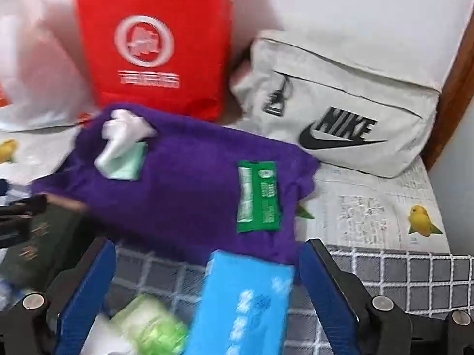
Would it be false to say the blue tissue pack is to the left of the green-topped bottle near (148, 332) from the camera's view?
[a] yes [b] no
[a] yes
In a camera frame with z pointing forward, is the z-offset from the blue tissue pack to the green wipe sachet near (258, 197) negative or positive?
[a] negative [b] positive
[b] positive
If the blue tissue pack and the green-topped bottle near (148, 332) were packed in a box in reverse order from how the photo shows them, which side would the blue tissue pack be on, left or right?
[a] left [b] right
[a] left
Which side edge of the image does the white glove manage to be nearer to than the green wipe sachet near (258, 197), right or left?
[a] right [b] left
[b] left
